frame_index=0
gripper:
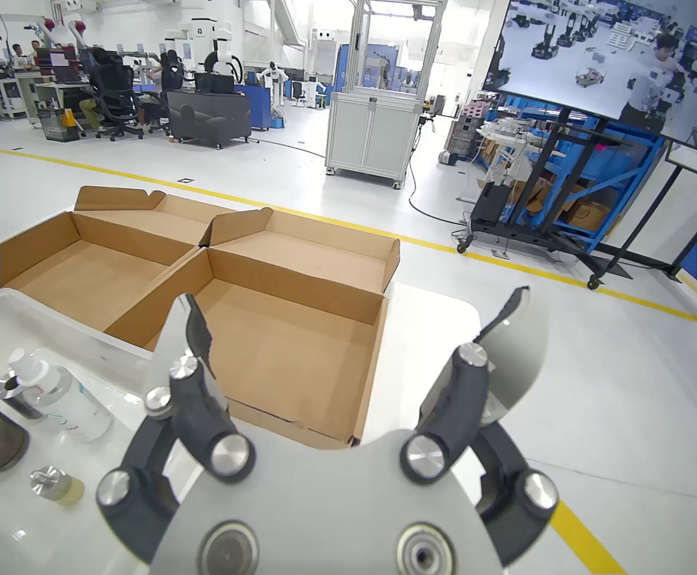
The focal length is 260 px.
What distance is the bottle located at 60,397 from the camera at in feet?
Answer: 0.7 feet
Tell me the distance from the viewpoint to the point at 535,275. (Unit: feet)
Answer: 5.5 feet
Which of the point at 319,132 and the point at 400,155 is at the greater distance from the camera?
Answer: the point at 319,132
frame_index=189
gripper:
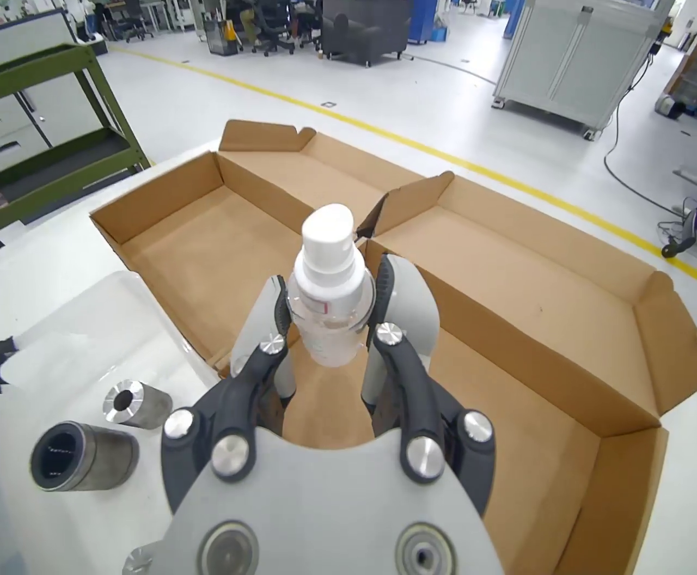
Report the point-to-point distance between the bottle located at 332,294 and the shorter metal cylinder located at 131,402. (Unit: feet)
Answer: 0.9 feet
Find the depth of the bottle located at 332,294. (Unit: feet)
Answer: 0.3 feet
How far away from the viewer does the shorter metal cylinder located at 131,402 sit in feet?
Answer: 0.8 feet
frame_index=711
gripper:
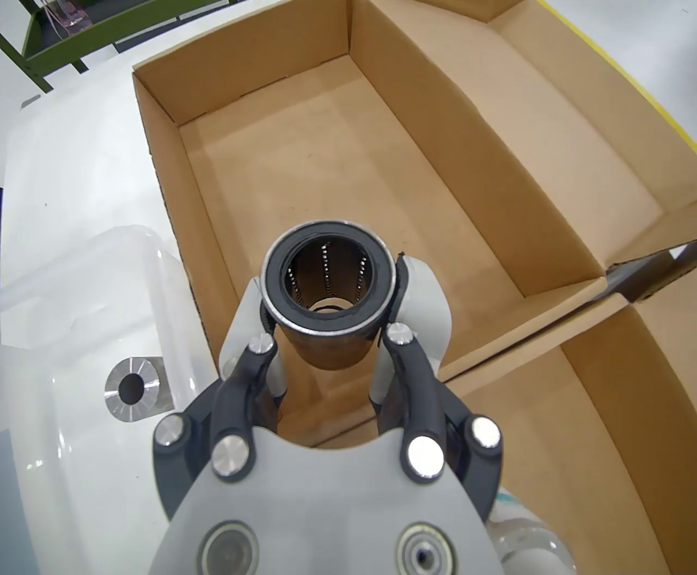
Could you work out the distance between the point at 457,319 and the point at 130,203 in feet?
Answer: 1.0 feet
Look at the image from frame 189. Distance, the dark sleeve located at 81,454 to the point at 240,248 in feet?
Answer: 0.9 feet
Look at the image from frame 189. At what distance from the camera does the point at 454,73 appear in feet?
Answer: 9.0 feet
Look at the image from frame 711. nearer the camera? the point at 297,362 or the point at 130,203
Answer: the point at 297,362
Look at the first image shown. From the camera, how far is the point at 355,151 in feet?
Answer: 8.2 feet
